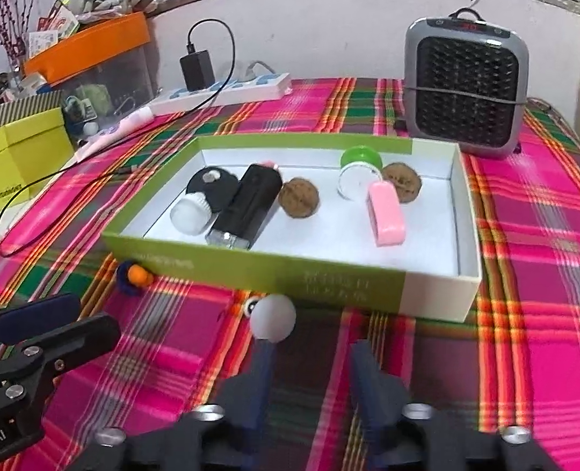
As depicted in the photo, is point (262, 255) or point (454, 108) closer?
point (262, 255)

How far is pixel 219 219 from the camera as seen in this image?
0.21m

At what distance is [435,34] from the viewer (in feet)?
0.74

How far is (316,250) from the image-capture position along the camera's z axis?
8.45 inches

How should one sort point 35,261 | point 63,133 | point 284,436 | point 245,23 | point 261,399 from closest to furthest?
point 261,399 < point 284,436 < point 35,261 < point 63,133 < point 245,23

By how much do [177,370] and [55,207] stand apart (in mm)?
328

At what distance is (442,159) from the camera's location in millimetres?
245

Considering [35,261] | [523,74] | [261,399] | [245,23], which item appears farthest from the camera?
[245,23]

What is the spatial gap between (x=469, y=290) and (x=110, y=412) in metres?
0.20

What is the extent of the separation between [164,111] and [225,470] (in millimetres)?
573

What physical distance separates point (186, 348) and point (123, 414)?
0.05 m

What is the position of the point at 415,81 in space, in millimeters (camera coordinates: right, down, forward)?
(112, -143, 264)

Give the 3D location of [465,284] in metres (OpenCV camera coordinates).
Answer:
(0.082, 0.022, 0.138)

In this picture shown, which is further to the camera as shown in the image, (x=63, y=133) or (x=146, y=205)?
(x=63, y=133)

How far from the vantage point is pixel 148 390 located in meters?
0.15

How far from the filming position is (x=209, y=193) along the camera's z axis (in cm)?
25.5

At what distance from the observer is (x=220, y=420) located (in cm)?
7.2

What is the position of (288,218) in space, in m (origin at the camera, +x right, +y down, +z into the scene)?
(-0.001, -0.012, 0.243)

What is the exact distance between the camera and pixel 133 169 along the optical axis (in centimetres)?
36.2

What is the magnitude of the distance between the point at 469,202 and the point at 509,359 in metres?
0.10

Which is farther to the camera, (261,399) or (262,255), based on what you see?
(262,255)

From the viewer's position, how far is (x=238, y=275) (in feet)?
0.61

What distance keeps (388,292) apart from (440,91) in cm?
20.4
